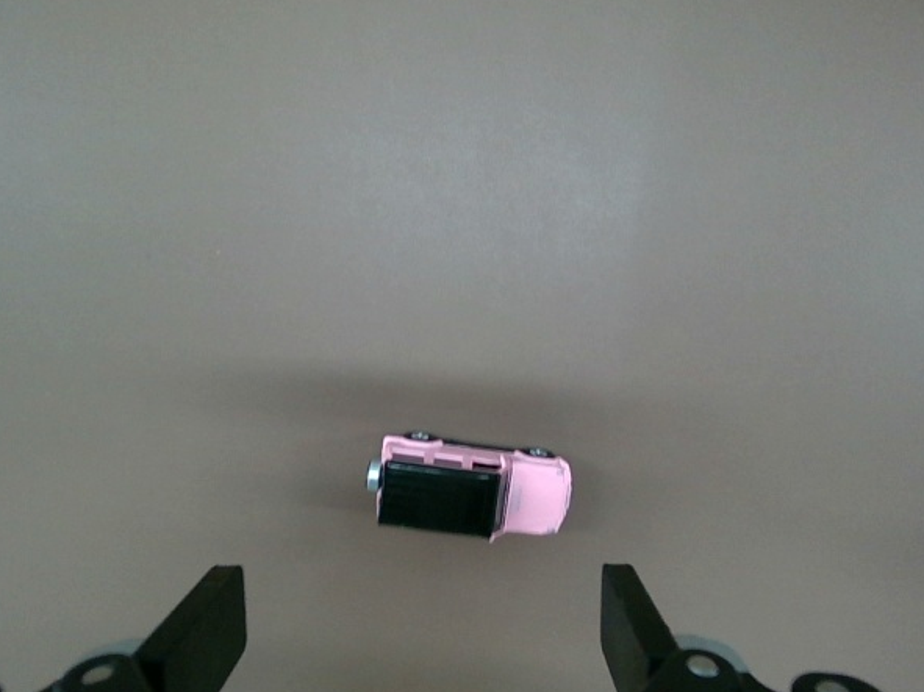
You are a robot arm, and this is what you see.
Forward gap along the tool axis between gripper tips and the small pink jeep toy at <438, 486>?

Still 198 mm.

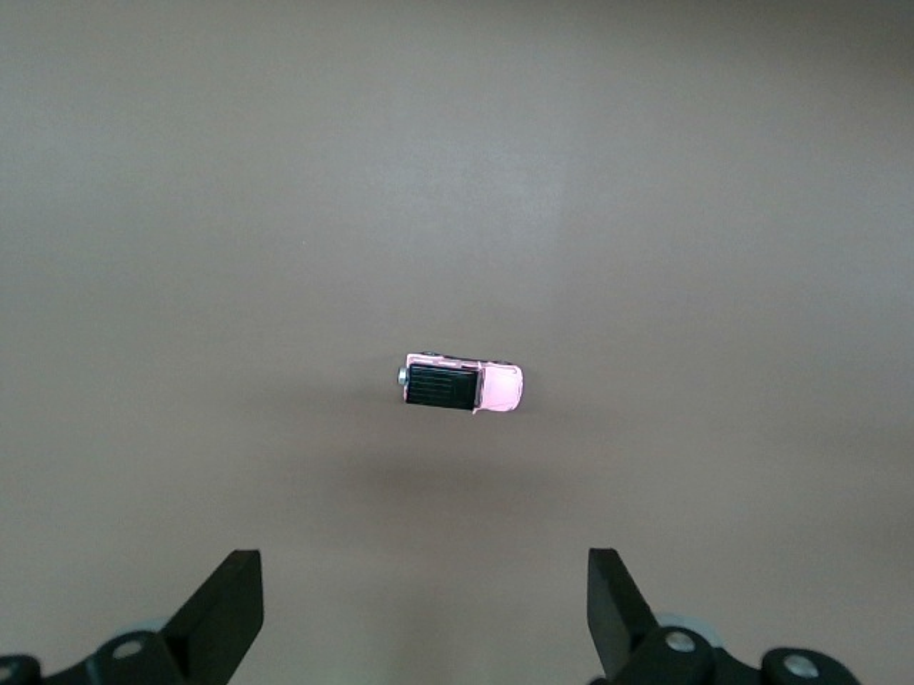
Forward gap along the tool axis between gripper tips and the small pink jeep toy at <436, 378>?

Still 407 mm.

